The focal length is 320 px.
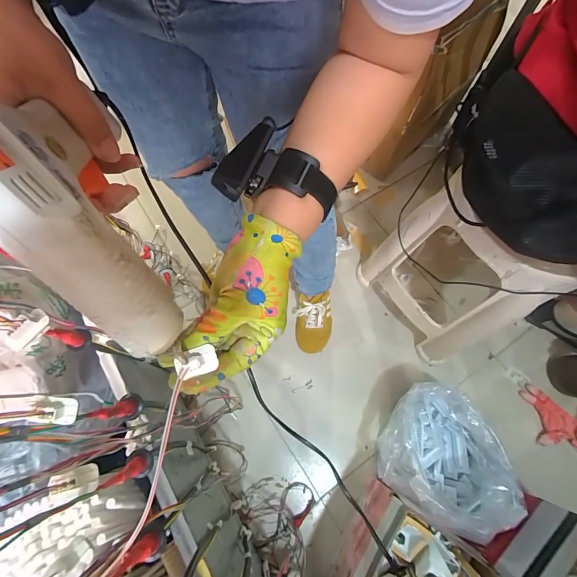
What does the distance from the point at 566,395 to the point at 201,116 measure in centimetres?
113.5

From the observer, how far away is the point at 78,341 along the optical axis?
0.406 meters

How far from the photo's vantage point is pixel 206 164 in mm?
539

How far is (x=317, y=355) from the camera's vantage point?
0.864 metres

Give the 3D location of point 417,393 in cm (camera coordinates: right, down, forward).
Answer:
(29.8, 24.3, 72.9)

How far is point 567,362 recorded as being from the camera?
0.929 meters

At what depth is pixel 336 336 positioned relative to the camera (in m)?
0.883

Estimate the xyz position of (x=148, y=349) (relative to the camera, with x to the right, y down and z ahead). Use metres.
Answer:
(-0.084, 0.036, 0.189)

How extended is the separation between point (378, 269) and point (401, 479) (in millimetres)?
483

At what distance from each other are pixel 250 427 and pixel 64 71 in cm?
78.3

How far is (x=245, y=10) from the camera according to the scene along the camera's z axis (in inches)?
13.61

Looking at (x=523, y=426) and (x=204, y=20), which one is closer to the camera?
(x=204, y=20)

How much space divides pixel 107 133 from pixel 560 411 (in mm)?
1156

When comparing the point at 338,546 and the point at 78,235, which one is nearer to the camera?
the point at 78,235

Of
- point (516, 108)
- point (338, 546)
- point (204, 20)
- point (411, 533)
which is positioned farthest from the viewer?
point (338, 546)

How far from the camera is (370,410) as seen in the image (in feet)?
2.774

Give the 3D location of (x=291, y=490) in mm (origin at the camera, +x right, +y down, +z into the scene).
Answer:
(7, 491, 768)

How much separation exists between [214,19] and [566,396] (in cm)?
116.5

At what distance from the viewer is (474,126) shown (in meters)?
0.445

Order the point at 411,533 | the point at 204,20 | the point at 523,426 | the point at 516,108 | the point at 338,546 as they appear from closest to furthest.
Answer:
the point at 204,20
the point at 516,108
the point at 411,533
the point at 338,546
the point at 523,426

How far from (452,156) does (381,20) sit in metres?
0.978

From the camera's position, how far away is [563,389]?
0.889 meters
